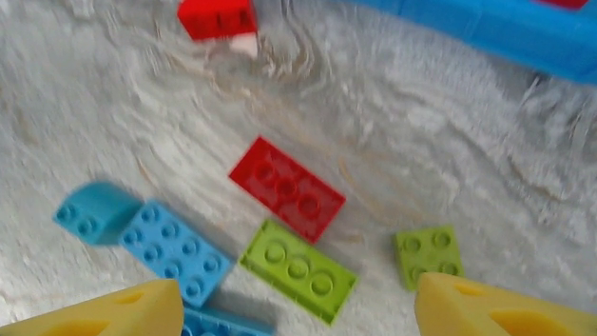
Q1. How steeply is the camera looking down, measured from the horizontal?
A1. 78°.

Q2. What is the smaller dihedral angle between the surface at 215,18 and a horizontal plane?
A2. 88°.

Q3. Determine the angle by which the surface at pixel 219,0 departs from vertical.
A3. 90°.

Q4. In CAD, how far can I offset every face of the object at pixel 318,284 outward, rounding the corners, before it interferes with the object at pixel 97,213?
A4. 7 centimeters.

